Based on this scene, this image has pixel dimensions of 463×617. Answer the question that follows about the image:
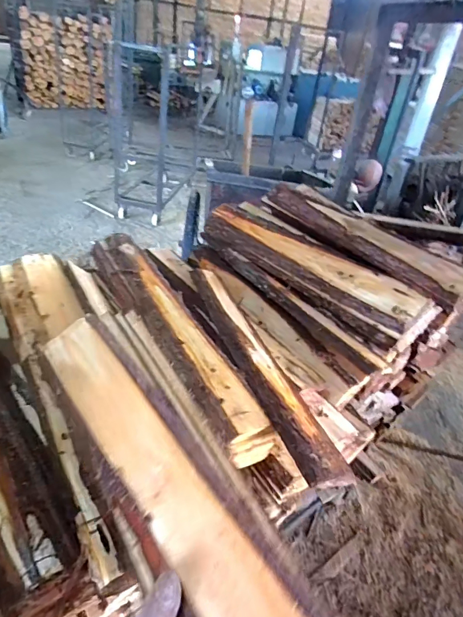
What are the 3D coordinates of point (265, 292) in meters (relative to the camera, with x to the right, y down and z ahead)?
(0.062, -0.029, 0.735)

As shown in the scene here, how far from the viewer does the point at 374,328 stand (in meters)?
0.648

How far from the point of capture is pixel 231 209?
880mm

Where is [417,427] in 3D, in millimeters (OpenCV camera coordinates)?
(941, 603, 2028)

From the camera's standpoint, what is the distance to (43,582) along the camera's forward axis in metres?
0.391

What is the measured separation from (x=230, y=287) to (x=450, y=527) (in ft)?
4.774

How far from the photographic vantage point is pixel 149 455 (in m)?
0.392

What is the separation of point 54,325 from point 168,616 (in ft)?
1.320

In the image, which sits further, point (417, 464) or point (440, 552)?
point (417, 464)

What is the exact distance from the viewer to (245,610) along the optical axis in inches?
12.05

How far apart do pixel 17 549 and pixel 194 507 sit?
20.3cm

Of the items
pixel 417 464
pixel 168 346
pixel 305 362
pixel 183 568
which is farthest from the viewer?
pixel 417 464

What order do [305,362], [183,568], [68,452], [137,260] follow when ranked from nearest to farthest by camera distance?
1. [183,568]
2. [68,452]
3. [305,362]
4. [137,260]

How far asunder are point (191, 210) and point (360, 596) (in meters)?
1.905

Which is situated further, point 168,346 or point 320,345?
point 320,345

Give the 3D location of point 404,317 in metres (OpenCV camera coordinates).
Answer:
(0.271, 0.015, 0.627)

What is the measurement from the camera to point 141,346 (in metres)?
0.505

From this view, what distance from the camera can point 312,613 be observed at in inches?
11.75

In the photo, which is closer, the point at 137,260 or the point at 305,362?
the point at 305,362

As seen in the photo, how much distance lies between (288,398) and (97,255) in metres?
0.472

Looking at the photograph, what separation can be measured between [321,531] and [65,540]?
135.0cm

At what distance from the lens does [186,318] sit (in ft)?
2.009

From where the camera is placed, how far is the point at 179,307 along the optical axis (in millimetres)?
636
